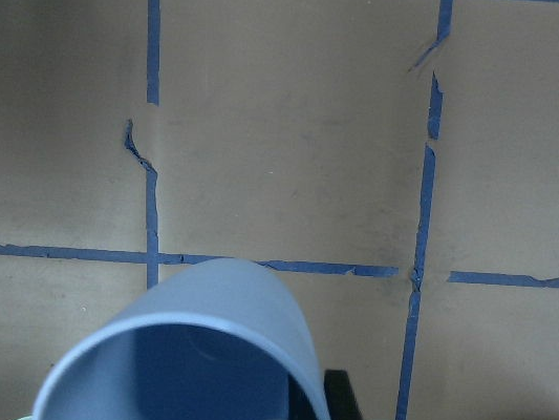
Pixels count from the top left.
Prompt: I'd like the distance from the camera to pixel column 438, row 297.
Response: 43.0 centimetres

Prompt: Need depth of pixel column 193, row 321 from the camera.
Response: 13.1 centimetres

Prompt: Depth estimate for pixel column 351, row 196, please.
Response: 41.8 centimetres

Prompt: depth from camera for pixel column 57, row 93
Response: 41.0 centimetres

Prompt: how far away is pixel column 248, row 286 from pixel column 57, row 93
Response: 30.4 centimetres

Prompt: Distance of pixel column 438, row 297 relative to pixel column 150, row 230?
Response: 26.3 centimetres

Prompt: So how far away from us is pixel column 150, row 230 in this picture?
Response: 42.7 centimetres

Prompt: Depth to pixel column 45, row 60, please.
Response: 40.6 centimetres

